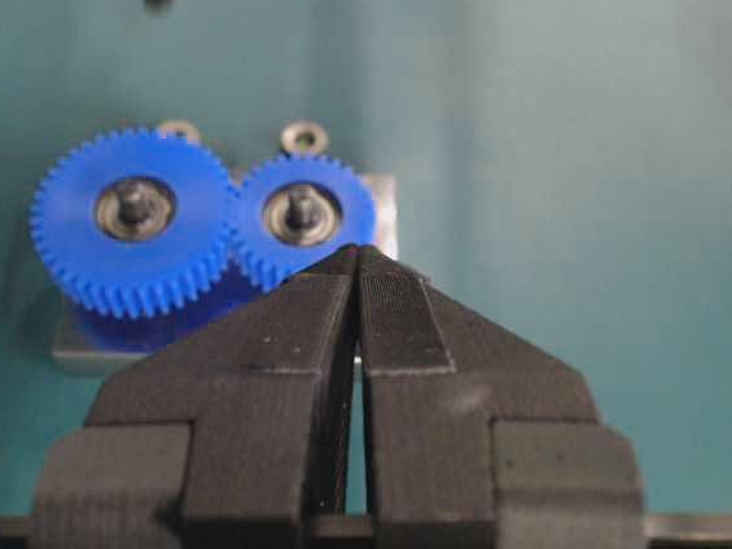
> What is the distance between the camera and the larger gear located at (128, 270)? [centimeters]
33.0 cm
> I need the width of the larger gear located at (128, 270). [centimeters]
8.3 cm
